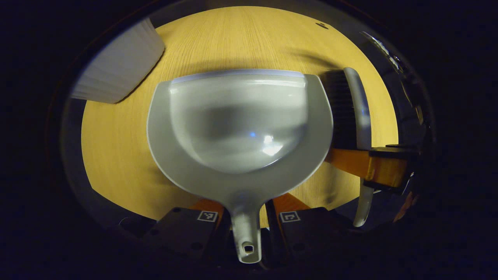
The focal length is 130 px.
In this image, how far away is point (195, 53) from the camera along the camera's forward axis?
0.390ft
